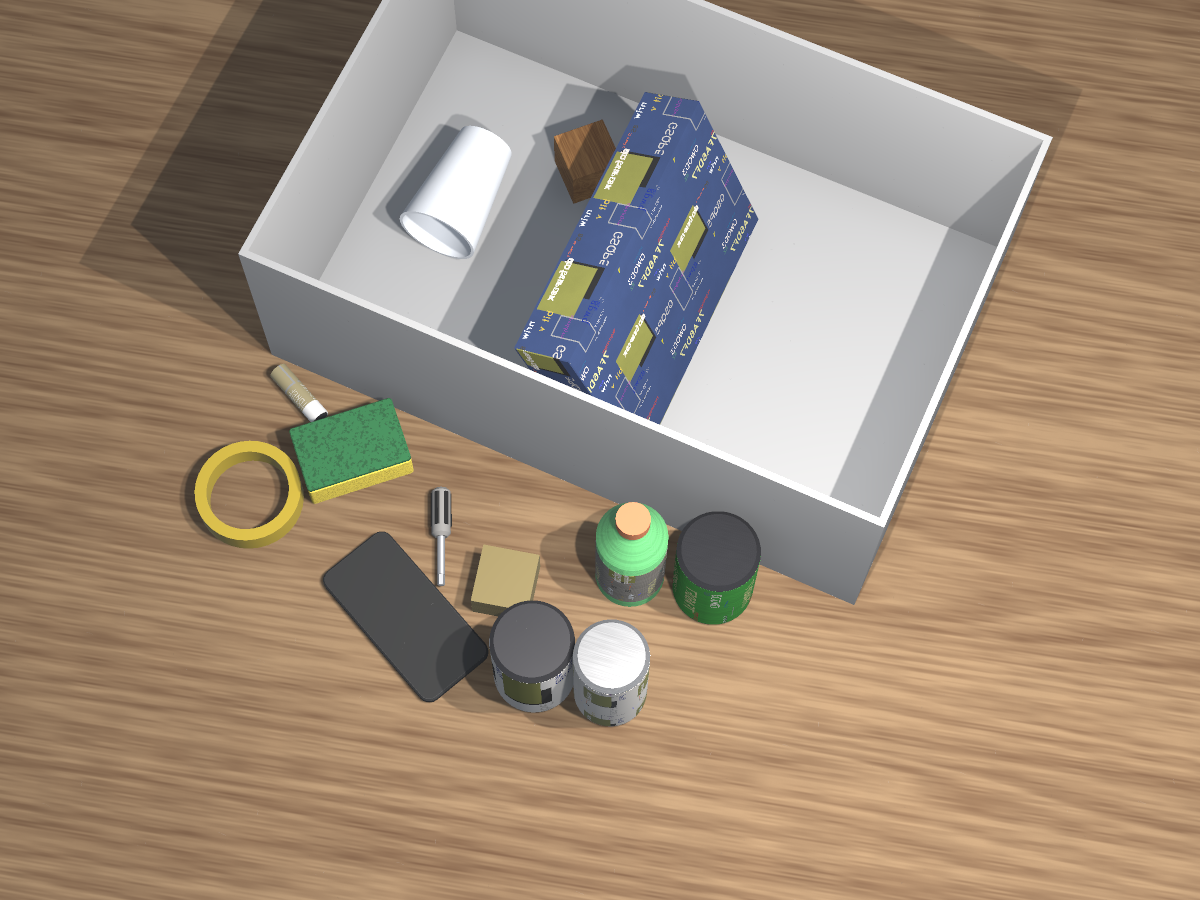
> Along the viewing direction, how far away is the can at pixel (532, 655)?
It's about 1.9 m away.
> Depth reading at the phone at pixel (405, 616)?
That's 2.0 m.
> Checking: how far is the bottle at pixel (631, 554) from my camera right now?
1.9 m, roughly.
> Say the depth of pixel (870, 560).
Approximately 1.9 m.
